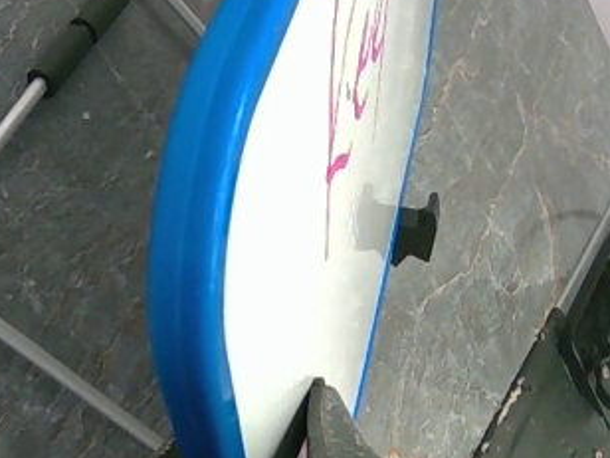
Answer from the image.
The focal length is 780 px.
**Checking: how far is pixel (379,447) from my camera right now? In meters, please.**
0.32 m

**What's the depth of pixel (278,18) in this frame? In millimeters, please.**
73 mm

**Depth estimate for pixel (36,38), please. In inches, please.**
10 in

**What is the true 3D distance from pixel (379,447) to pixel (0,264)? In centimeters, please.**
18 cm

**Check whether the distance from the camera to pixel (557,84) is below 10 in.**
No

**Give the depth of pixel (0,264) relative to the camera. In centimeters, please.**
22 cm

